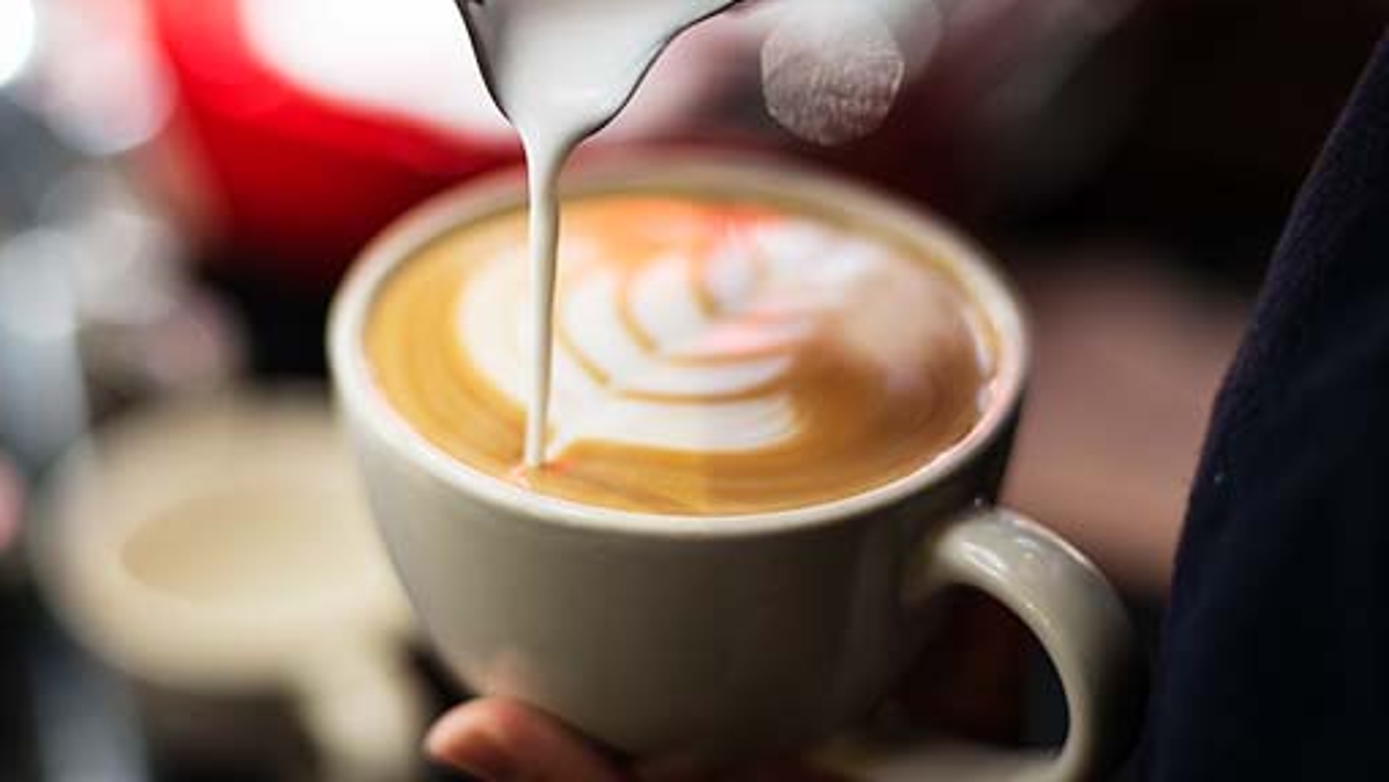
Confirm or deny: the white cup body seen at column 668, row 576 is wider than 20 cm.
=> No
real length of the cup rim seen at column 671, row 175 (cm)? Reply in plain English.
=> Somewhere around 10.5 cm.
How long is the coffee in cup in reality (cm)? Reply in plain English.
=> About 9.1 cm, I think.
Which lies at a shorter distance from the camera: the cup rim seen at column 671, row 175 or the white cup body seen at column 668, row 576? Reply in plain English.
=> Looks like the white cup body.
